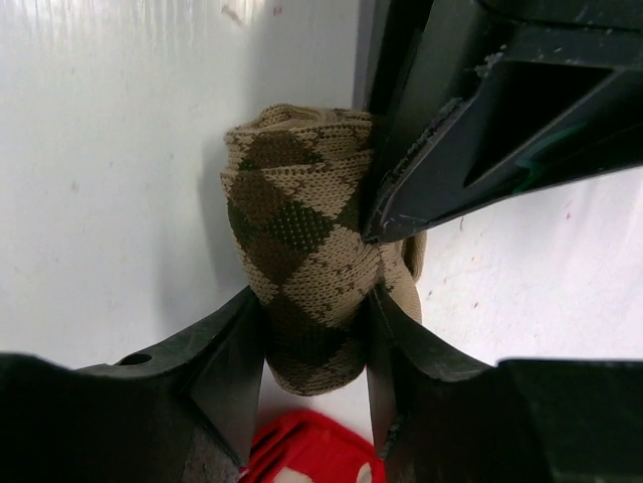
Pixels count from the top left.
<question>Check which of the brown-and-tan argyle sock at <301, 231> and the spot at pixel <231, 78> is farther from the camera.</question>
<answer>spot at pixel <231, 78></answer>
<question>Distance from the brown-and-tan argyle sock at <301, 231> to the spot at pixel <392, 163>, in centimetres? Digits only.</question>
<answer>3.0</answer>
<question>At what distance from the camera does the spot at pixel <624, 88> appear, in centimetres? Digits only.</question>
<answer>6.1</answer>
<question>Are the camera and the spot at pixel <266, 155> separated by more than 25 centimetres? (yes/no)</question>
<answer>no</answer>
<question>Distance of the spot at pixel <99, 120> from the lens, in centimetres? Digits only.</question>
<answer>12.1</answer>
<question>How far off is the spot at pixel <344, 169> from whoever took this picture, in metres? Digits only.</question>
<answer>0.104</answer>
